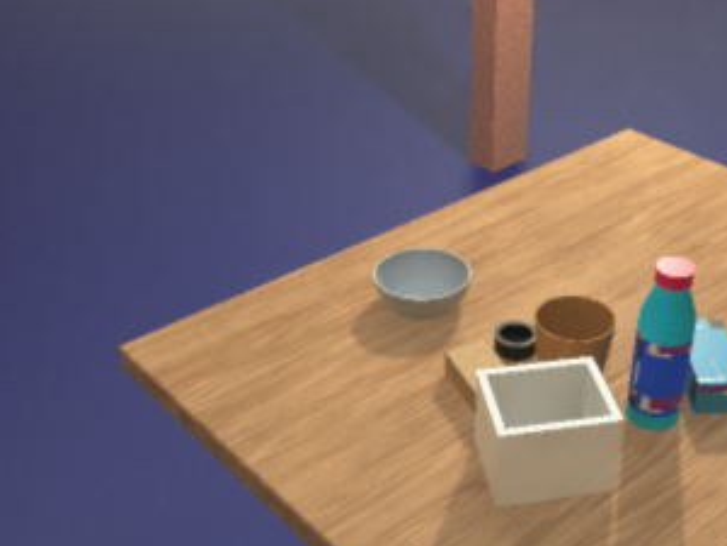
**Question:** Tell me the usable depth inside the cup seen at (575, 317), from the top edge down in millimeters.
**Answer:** 65

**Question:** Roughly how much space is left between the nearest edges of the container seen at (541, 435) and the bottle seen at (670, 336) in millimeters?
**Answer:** 40

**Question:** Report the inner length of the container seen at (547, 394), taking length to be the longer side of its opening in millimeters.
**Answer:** 83

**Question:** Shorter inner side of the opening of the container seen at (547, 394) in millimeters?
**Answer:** 67

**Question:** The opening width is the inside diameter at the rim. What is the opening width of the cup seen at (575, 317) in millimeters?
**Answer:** 68

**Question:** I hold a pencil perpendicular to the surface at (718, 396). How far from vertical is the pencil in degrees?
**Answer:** 89

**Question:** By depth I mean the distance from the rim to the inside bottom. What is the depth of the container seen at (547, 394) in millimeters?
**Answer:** 67

